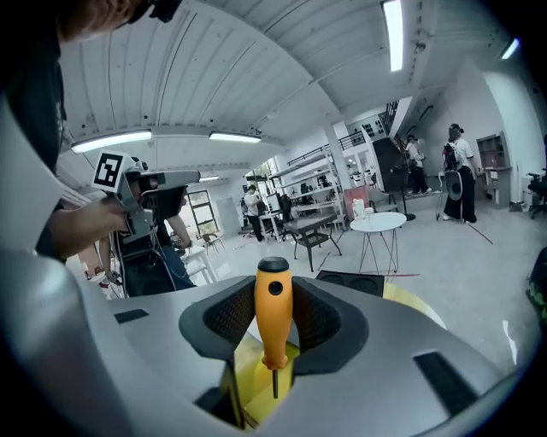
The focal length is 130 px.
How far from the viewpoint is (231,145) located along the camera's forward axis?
3.39 m

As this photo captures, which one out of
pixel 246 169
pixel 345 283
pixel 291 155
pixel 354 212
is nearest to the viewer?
pixel 345 283

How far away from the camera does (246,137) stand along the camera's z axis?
2.54 metres

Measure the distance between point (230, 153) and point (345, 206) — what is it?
3.81 m

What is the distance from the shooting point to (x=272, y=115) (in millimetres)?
2116

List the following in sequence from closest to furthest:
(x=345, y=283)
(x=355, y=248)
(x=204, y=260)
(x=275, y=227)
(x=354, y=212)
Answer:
(x=345, y=283) < (x=354, y=212) < (x=204, y=260) < (x=355, y=248) < (x=275, y=227)

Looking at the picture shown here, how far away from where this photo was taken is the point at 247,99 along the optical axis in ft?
5.97

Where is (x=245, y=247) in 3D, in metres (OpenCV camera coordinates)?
(-0.820, 0.991, 3.832)

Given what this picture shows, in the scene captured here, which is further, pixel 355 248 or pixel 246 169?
pixel 246 169

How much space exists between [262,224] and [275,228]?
1.828ft

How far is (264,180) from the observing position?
617.9 centimetres

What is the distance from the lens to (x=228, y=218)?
5.89 metres

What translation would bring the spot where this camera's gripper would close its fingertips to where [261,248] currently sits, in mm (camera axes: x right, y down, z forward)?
(-280, 833, 3259)

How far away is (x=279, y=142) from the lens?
12.594 ft

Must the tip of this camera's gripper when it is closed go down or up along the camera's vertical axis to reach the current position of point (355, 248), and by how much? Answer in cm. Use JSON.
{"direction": "down", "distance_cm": 50.3}

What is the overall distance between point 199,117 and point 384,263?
12.357ft

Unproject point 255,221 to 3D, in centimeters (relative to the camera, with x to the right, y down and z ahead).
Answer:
(-47.3, 17.3, 362.4)

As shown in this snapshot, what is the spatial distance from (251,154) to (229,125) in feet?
6.73

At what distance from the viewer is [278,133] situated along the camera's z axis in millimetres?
3423

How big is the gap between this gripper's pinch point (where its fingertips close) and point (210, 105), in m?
2.71

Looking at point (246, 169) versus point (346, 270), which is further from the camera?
point (246, 169)

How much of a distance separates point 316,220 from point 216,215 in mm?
5051

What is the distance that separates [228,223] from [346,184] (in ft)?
16.41

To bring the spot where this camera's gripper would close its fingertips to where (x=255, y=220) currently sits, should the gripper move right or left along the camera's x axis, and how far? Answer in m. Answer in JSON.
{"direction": "left", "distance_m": 0.487}

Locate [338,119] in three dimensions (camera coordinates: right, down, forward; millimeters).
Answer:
(1719, -2522, 2771)

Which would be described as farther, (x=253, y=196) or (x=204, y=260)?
(x=253, y=196)

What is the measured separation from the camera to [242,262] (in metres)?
2.87
